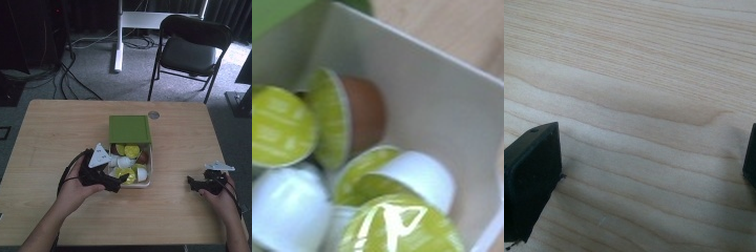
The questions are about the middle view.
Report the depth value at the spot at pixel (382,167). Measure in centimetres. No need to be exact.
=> 22 centimetres
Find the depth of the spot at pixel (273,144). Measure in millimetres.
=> 210 millimetres
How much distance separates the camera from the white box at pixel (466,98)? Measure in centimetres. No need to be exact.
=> 21 centimetres
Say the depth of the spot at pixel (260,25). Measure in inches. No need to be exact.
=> 7 inches
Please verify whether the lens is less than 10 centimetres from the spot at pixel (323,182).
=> No
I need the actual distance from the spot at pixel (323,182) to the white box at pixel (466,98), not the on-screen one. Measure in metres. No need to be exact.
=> 0.09 metres
